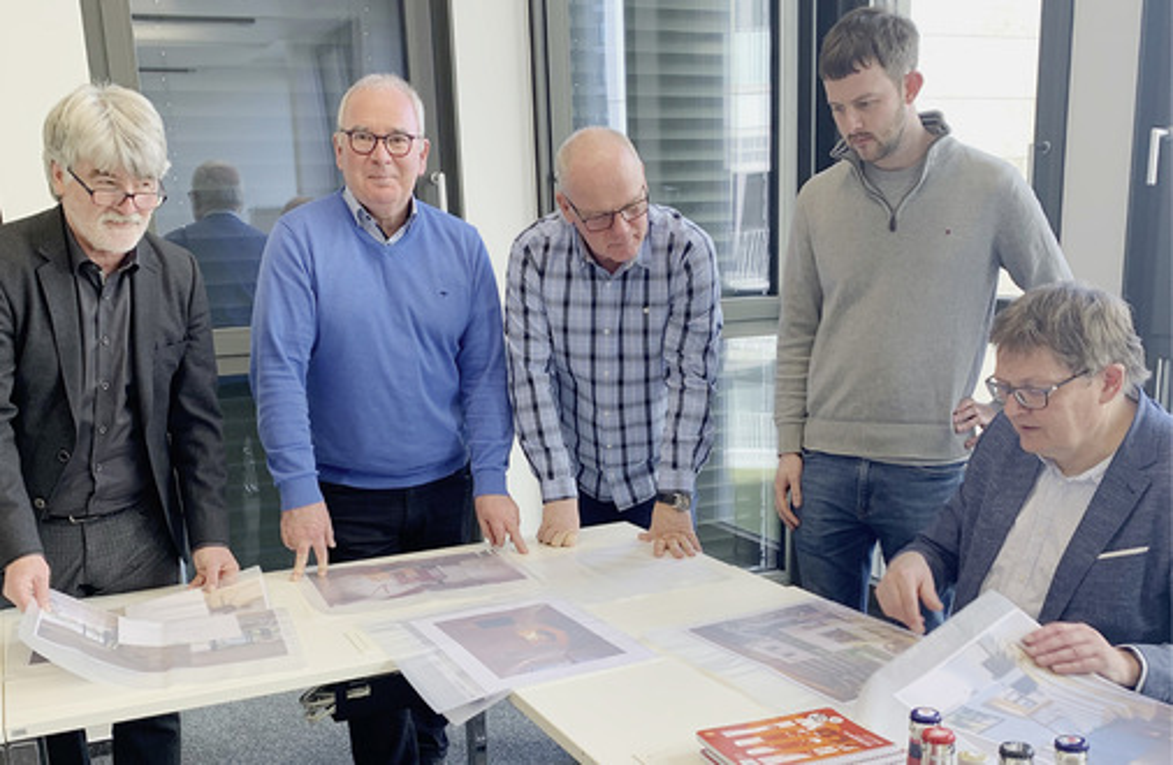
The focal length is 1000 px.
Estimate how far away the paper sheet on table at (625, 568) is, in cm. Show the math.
Edge pixels: (547, 590), (715, 560)
True size ≈ 30.6 cm
Size in the image = √((715 - 547)² + (590 - 560)²) = 171 px
Distance from the camera = focal length · true size / size in the image = 1000 · 30.6 / 171 = 178.9 cm
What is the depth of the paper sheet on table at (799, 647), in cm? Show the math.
Edge pixels: (655, 643), (905, 630)
True size ≈ 35.9 cm
Size in the image = √((905 - 655)² + (643 - 630)²) = 250 px
Distance from the camera = focal length · true size / size in the image = 1000 · 35.9 / 250 = 143.6 cm
